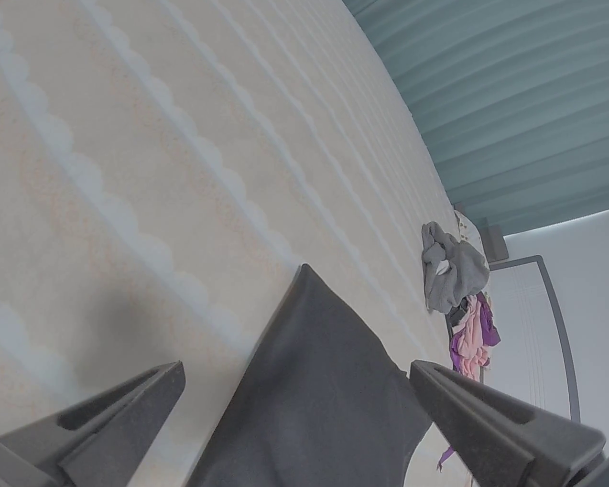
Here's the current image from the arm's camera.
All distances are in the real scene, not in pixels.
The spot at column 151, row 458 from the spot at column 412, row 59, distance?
1.662 m
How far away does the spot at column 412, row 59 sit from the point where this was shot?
1.111 m
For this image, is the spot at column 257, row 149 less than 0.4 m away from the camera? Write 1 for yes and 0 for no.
1
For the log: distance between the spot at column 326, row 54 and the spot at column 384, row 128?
0.223 m
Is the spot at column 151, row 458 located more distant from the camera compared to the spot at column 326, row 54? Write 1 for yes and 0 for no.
0
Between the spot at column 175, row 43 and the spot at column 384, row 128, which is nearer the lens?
the spot at column 175, row 43
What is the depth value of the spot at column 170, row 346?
0.115 m
